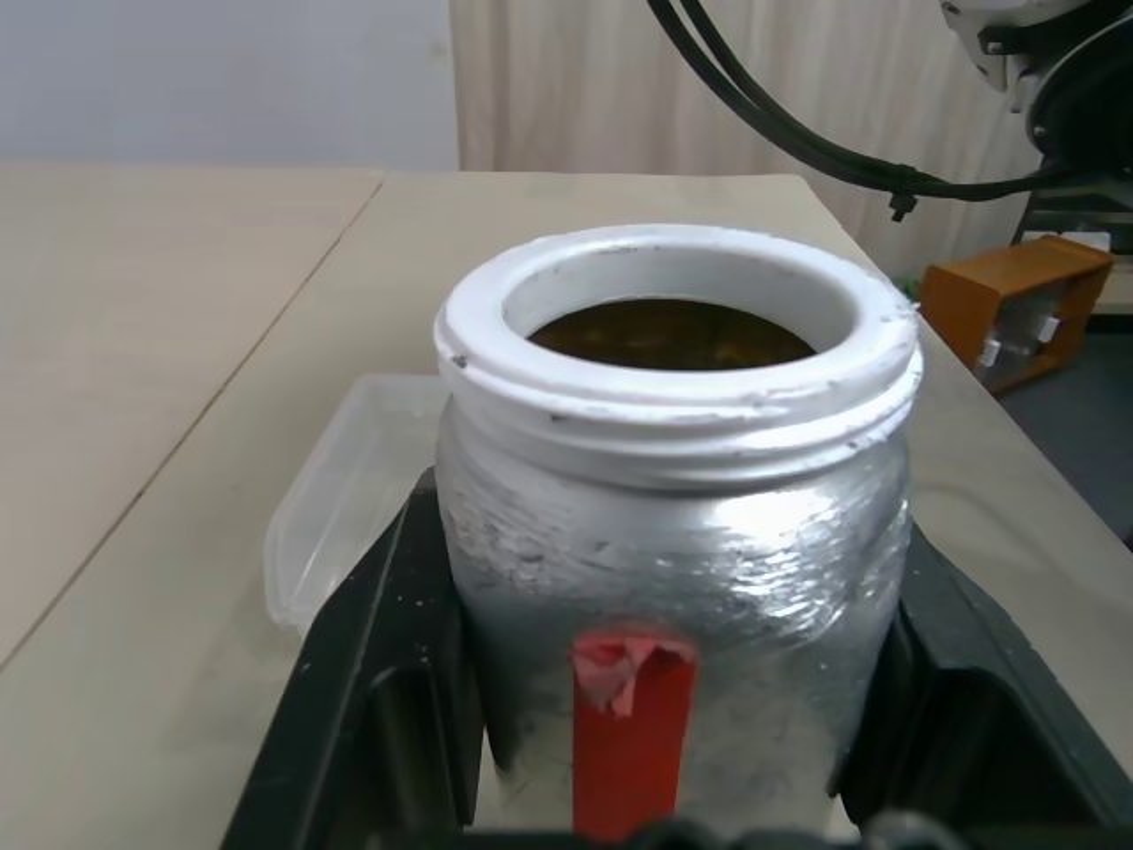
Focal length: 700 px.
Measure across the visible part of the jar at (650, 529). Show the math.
Real span ≈ 4.1 cm
Endpoints: (445, 529), (909, 529)
Span in the image = 909 - 445 = 464 px
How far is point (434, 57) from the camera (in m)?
0.861
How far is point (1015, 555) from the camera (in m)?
0.269
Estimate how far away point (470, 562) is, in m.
0.062
